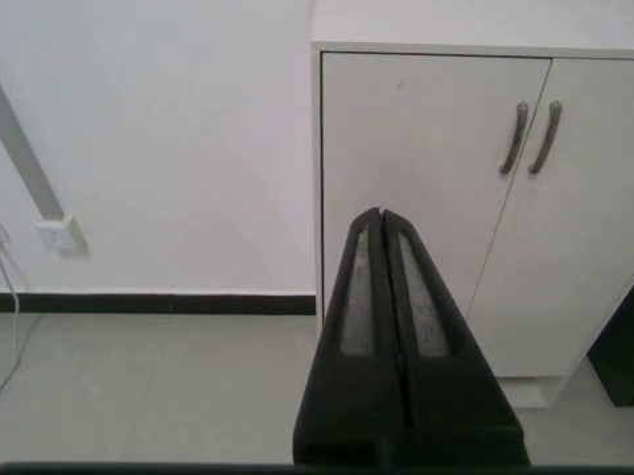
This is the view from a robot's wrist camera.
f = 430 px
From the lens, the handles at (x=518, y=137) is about 49 centimeters away.
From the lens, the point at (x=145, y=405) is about 97 centimeters away.
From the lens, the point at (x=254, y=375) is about 101 centimeters away.
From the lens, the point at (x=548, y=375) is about 84 centimeters away.
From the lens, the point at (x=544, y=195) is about 55 centimeters away.
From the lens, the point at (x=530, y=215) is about 57 centimeters away.
